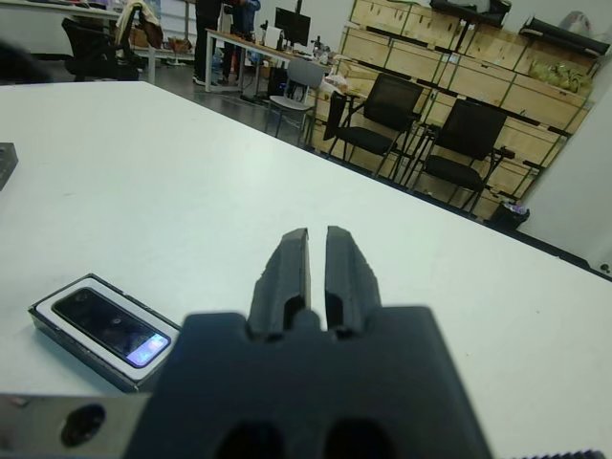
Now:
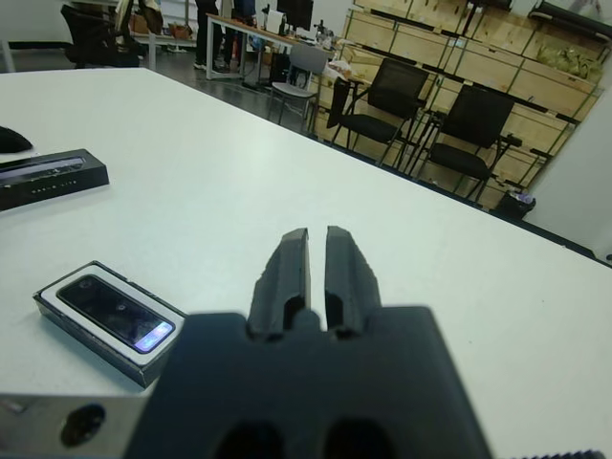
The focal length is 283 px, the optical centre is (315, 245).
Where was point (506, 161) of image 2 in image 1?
[500, 172]
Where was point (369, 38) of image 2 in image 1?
[365, 54]
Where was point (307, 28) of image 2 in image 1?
[304, 43]
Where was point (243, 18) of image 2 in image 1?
[242, 34]
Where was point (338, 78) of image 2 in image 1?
[335, 92]
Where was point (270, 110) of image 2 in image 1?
[267, 122]
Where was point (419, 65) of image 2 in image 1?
[413, 80]
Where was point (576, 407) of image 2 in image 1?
[573, 420]
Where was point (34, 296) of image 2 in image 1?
[29, 310]
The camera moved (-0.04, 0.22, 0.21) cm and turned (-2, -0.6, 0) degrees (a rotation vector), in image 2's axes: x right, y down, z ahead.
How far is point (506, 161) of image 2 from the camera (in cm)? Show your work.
In image 1: (500, 172)
Lens distortion: small
Without the rotation = (500, 172) rotated by (2, 0.6, 0) degrees = (506, 161)
Disparity in x = 506 − 506 = 0 px, too small to triangulate
Depth by eye ≈ 227.1 cm
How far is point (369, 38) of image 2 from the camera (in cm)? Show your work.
In image 1: (365, 54)
Lens distortion: small
Without the rotation = (365, 54) rotated by (2, 0.6, 0) degrees = (369, 39)
Disparity in y = 39 − 38 = 1 px, too small to triangulate
Depth by eye ≈ 243.2 cm
